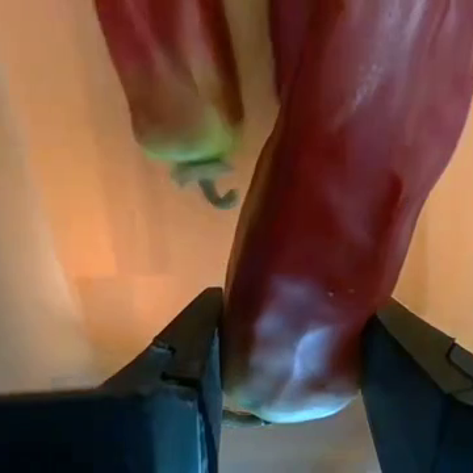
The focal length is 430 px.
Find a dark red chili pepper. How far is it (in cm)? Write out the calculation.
Pixel: (170, 44)
Edges: (130, 112), (238, 83)
Apparent span = sqrt((238 - 130)^2 + (112 - 83)^2) = 112 px
Physical span: about 3.9 cm
Depth = focal length * physical span / apparent span = 430 * 3.9 / 112 = 15.0 cm
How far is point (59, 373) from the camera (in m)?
0.20
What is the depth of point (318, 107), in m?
0.07
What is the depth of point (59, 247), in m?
0.20
